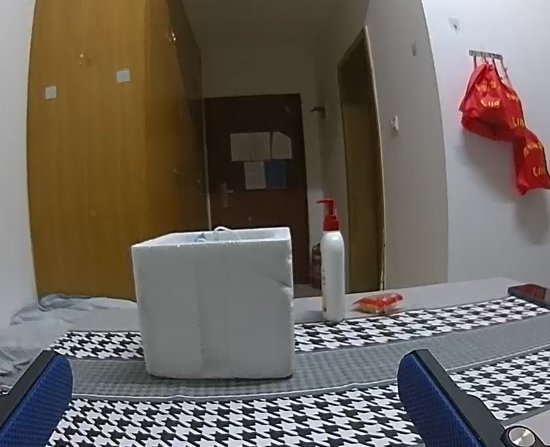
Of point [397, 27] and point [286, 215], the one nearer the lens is point [397, 27].
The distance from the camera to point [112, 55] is 1.52 m.
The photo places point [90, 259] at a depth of 1.57 m.
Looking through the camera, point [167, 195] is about 2.01 m away.
